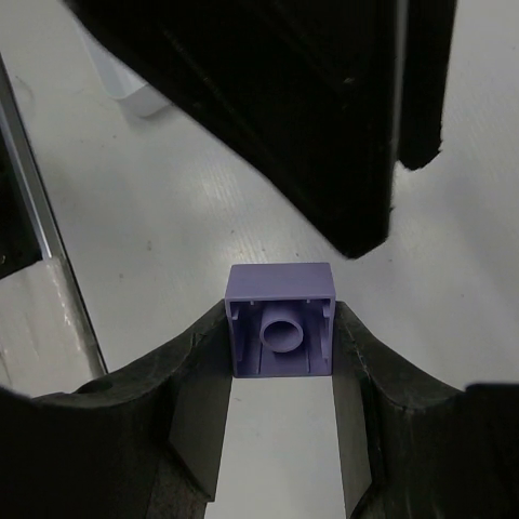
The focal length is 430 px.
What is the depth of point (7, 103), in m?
0.447
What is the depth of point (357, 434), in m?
0.074
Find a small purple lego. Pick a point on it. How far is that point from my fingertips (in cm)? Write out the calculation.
Where the fingertips would meet: pixel (283, 310), depth ≈ 14.9 cm
Small purple lego: pixel (279, 303), depth ≈ 12.7 cm
Ahead = object depth - fingertip depth = 12.7 - 14.9 = -2.2 cm
Right of the fingertips ≈ 0.0 cm
Down from the fingertips ≈ -0.5 cm
Straight-line distance = √(ahead² + right² + down²) = √((-2.2)² + 0.0² + (-0.5)²) = 2.3 cm
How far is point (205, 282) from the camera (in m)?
0.387
